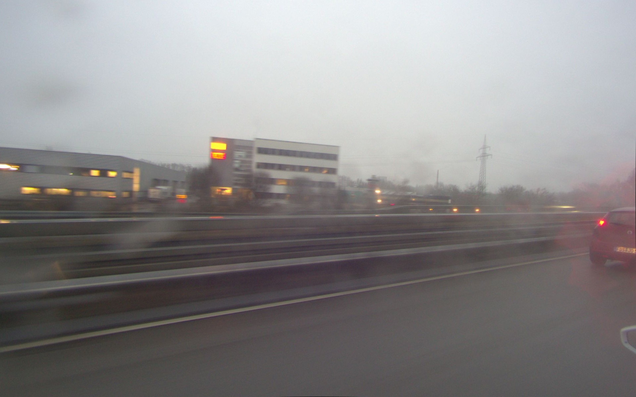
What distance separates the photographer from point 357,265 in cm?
678

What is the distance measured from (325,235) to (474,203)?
17.7 m

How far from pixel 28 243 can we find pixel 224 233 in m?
2.66

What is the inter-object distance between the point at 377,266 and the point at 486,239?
4.71m

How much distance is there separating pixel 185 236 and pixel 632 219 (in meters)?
8.56

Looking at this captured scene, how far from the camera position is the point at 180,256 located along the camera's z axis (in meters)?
4.99

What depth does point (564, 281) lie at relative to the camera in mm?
7054

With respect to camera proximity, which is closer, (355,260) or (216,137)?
(355,260)

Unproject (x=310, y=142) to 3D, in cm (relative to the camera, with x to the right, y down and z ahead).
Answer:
(-243, -1360, 7843)

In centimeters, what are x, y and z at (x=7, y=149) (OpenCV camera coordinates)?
(-5486, -872, 5713)

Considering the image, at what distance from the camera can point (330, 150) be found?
261 feet

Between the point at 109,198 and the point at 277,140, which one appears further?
the point at 277,140

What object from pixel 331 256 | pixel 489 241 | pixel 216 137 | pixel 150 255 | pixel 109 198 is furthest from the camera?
pixel 216 137

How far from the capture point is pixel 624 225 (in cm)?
653

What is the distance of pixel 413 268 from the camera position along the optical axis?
271 inches

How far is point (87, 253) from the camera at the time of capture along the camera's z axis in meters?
4.42

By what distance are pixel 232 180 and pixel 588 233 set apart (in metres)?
76.9

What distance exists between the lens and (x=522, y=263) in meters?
8.06

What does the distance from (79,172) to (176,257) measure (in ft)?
229

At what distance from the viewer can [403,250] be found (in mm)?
9016

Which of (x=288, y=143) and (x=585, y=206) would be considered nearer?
(x=585, y=206)

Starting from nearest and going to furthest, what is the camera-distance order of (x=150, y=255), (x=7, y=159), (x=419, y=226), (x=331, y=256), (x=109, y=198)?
1. (x=150, y=255)
2. (x=331, y=256)
3. (x=419, y=226)
4. (x=109, y=198)
5. (x=7, y=159)

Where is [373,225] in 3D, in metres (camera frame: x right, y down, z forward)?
(1.19, 0.53, 7.32)
